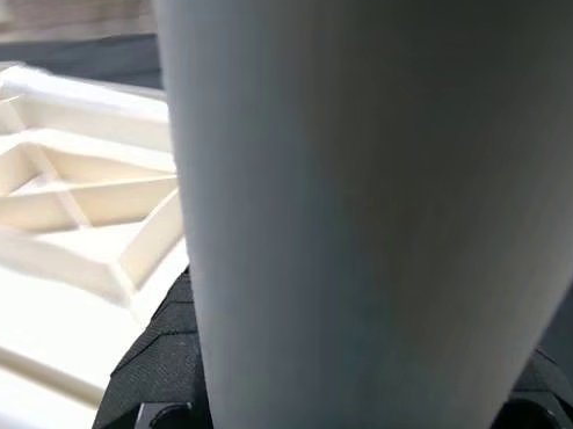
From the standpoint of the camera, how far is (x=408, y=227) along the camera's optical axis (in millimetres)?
43

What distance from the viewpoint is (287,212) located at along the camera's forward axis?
4.5 centimetres

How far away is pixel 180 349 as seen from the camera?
6.5cm

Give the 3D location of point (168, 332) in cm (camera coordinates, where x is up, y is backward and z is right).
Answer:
(-1.7, -6.8, -1.8)

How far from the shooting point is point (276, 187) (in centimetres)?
4.4

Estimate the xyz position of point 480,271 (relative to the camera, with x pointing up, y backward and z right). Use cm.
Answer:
(-0.6, -4.6, 1.9)

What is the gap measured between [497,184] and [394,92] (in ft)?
0.041

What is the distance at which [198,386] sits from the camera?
60 millimetres

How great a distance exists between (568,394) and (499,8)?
55mm

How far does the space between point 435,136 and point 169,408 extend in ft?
0.146

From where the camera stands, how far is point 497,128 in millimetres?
39

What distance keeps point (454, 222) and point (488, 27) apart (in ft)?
0.053

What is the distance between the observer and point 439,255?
0.146 ft

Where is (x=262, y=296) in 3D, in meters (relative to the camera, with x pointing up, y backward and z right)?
(-0.009, -0.050, -0.003)

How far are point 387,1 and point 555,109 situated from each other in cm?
1.6

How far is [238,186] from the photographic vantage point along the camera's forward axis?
0.046 meters

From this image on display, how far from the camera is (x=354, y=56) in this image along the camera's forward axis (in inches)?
1.45
